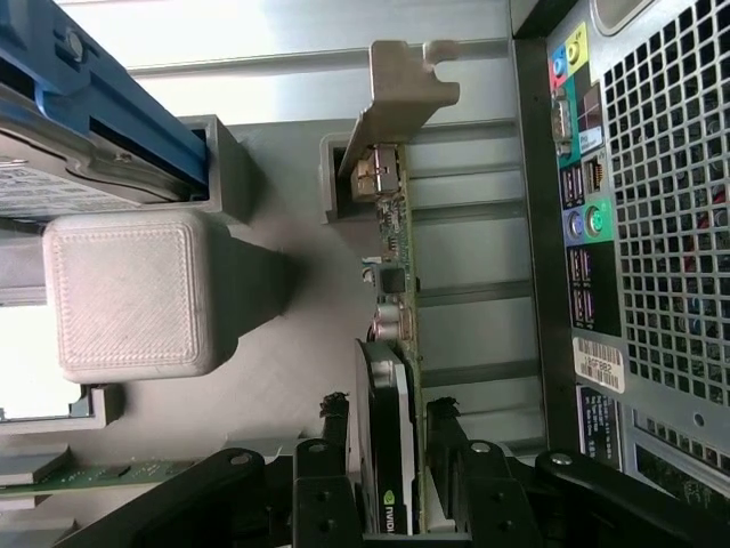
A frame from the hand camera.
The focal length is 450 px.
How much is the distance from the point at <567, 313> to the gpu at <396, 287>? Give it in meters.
roughly 0.104m

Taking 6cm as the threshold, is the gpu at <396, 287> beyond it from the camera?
Yes

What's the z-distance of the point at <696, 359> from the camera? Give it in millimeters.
It's 132mm away.

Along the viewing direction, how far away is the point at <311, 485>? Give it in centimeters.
Estimated at 8.8cm.

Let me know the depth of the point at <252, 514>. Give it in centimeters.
The depth is 9.6cm.

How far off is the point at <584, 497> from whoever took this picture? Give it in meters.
Somewhere near 0.090m.

